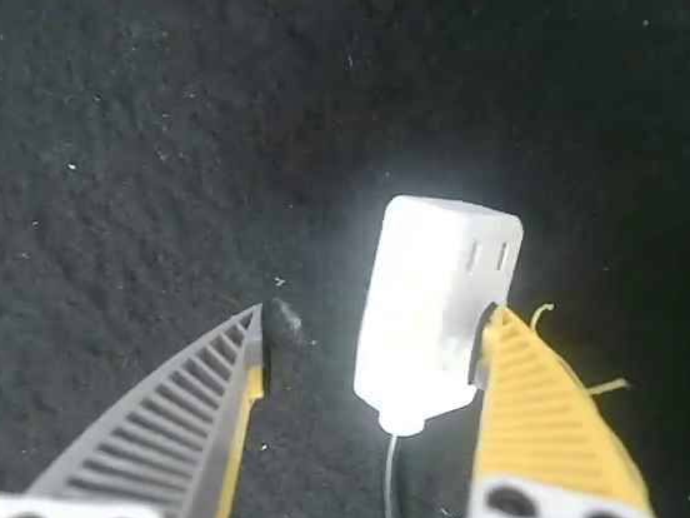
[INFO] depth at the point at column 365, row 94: 154 mm
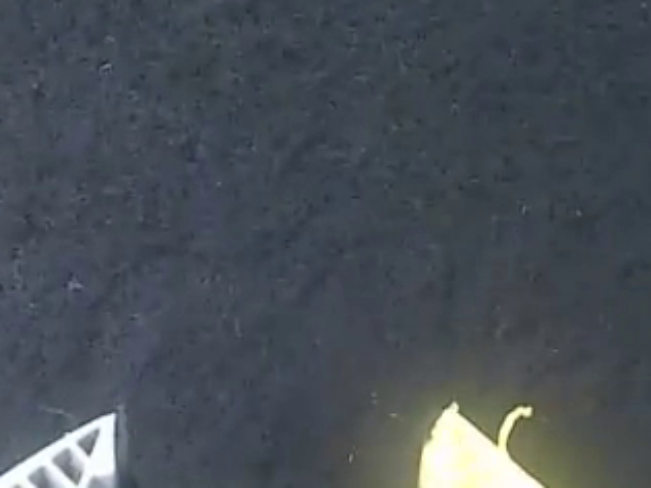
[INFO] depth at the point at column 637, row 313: 201 mm
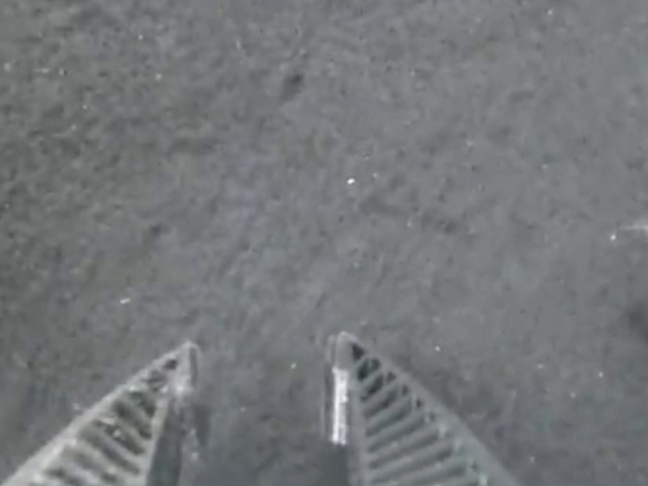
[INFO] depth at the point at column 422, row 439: 105 mm
